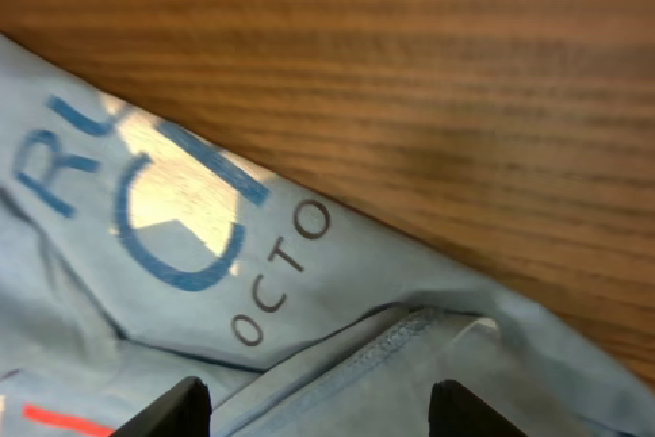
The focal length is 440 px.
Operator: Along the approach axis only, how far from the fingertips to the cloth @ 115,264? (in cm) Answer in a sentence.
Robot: Only counting the approach direction, the cloth @ 115,264 is forward of the fingertip plane by 9 centimeters.
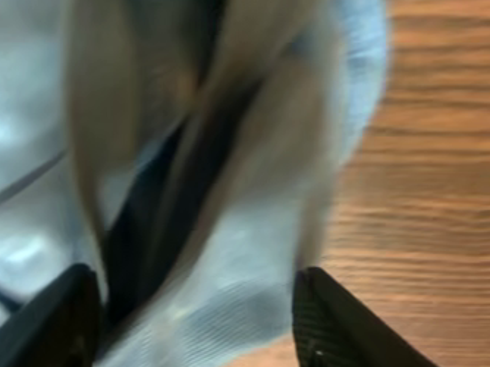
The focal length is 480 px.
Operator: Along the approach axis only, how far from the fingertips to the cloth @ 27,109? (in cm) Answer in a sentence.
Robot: Only counting the approach direction, the cloth @ 27,109 is forward of the fingertip plane by 3 centimeters.
